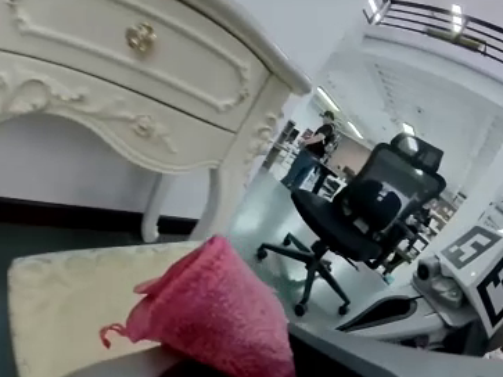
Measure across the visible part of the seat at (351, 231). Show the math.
True size: about 56.4 cm
Endpoints: (301, 191), (380, 254)
Size in pixels = sqrt((380 - 301)^2 + (254 - 191)^2) = 101 px
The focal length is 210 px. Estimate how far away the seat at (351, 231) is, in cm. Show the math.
Distance = focal length * true size / size in pixels = 210 * 56.4 / 101 = 117.3 cm
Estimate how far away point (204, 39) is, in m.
0.205
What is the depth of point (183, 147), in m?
0.294
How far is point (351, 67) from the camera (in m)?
3.493
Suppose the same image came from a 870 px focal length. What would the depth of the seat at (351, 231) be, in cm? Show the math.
Distance = focal length * true size / size in pixels = 870 * 56.4 / 101 = 485.8 cm
